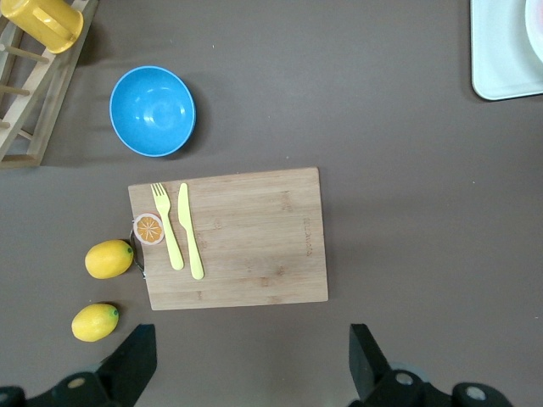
Are the camera and the spot at pixel 365,291 separated by more than 400 mm? (yes/no) Answer: Yes.
What is the depth value of the spot at pixel 428,245? I need it in millimetres. Answer: 561 mm.
Would the spot at pixel 288,162 be more than 800 mm from the camera in this shot? (yes/no) Answer: No.
What's the distance to the spot at pixel 332,158 from the camera position? I need it in millimetres. Answer: 546 mm.
please estimate depth for the spot at pixel 207,120
I need it in millimetres. Answer: 550 mm.
Is the spot at pixel 114,163 nearer than 900 mm to the camera or not? (yes/no) Answer: Yes.
What's the 3D distance the spot at pixel 114,163 to the spot at pixel 428,245? I need it in millimetres. Answer: 564 mm.
